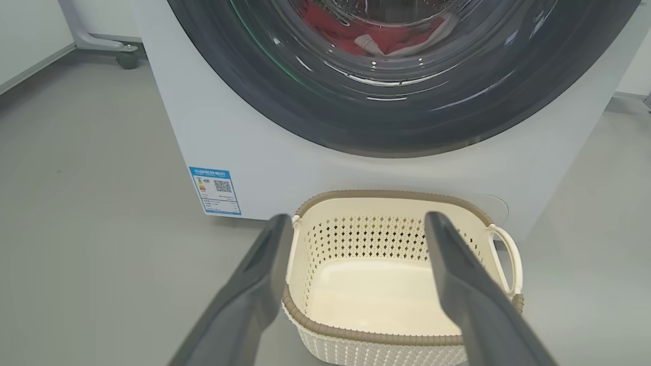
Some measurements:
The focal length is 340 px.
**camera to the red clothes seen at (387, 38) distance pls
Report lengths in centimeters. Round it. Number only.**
42

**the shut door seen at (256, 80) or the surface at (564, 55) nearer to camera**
surface at (564, 55)

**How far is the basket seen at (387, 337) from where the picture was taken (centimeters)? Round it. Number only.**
33

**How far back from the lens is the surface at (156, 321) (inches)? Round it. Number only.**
20

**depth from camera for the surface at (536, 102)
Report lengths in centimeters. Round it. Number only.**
35

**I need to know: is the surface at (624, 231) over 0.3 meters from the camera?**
yes

